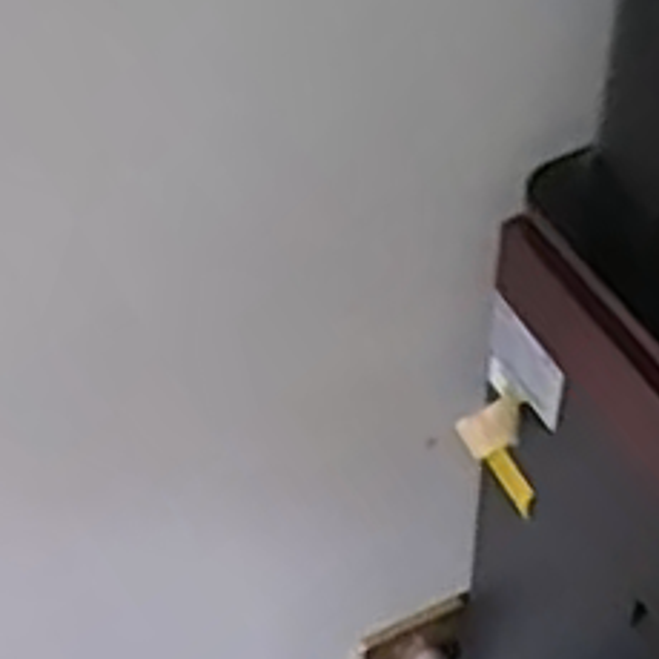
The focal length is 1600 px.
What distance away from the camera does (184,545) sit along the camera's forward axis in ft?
3.34

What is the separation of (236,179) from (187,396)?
0.15 meters

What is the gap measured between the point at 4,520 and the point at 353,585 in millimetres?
273

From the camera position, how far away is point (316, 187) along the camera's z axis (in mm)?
895

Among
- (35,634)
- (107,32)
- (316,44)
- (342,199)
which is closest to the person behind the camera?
(107,32)

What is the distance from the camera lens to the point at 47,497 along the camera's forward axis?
93.7cm

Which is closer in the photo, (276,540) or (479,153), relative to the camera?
(479,153)

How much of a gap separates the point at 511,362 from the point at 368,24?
202mm

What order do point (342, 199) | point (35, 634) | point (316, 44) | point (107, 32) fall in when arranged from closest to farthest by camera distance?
point (107, 32) < point (316, 44) < point (342, 199) < point (35, 634)

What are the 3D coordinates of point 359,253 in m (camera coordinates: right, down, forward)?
(0.018, -0.045, 0.945)

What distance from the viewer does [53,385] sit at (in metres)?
0.88

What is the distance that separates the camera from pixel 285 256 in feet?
3.00

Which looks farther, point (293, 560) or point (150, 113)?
point (293, 560)

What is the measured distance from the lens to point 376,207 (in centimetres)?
93.1

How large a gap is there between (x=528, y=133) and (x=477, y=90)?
6.0 centimetres

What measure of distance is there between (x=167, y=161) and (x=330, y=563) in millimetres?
373

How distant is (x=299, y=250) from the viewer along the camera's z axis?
0.92 m

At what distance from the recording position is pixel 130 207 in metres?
0.82

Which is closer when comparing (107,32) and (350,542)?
(107,32)

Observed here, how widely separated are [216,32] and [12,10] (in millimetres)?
141

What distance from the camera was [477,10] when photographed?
2.909ft

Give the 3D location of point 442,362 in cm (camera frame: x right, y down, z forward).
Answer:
(7.2, 2.1, 101.6)

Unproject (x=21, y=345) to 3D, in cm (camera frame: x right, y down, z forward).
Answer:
(-16.2, 0.8, 84.6)
